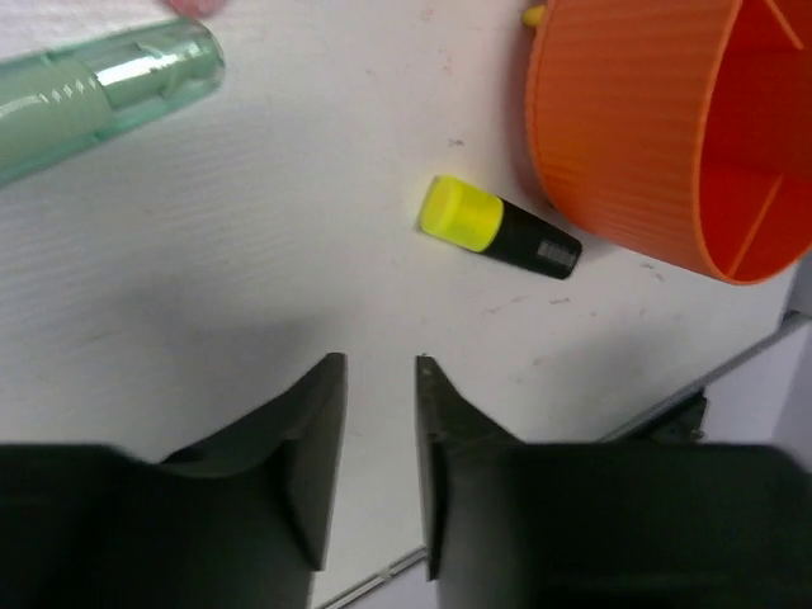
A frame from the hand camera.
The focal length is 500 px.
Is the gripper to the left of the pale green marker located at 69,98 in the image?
no
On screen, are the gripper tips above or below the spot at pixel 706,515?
above
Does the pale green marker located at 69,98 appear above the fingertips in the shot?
yes
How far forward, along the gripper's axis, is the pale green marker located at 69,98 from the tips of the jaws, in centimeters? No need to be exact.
5 centimeters
